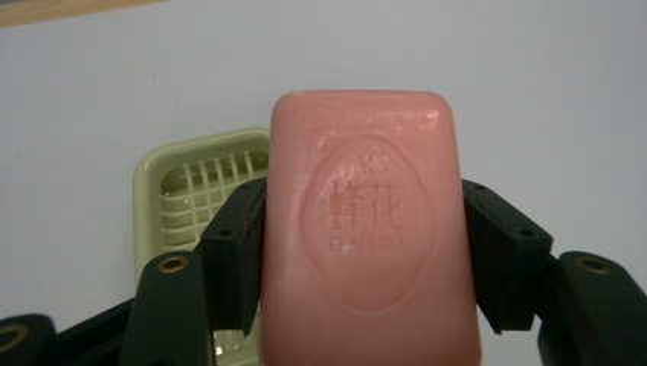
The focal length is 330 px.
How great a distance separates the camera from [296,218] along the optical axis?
79mm

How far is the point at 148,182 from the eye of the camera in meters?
0.174

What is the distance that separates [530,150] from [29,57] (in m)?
0.378

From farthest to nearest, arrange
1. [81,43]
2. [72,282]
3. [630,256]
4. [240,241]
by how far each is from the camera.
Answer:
[81,43] > [630,256] > [72,282] > [240,241]

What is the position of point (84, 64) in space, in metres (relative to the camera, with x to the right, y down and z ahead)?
(-0.182, -0.090, 0.250)

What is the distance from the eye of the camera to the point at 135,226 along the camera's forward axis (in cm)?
16.1

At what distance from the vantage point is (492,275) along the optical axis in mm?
75

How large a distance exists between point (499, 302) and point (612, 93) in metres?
0.289

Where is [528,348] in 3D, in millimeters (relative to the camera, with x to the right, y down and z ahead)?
(107, 86, 171)

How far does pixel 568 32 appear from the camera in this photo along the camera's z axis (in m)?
0.298

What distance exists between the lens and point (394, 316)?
0.239 ft

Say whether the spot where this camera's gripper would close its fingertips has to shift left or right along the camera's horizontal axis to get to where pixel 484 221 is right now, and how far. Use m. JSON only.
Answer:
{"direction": "right", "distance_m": 0.028}

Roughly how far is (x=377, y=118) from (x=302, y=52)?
206 millimetres

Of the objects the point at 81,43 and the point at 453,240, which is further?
the point at 81,43

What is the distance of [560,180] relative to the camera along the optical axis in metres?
0.222

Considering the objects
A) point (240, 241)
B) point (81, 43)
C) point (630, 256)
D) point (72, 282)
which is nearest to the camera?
point (240, 241)

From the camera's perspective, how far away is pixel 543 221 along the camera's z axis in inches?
8.15

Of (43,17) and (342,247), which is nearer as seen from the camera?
(342,247)

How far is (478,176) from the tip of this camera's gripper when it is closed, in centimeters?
14.3

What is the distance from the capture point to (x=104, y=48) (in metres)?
0.259

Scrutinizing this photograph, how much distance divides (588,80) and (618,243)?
0.144 m

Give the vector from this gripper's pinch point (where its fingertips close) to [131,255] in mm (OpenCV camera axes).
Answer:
(-117, 33, 71)

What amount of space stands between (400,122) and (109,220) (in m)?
0.185

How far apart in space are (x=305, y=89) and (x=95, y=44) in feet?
0.566

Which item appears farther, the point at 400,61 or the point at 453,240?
the point at 400,61

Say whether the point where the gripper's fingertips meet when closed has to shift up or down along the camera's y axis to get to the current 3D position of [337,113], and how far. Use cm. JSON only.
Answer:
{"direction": "up", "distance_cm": 2.5}

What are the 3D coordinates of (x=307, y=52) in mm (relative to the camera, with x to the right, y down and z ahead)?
(-13, -106, 268)
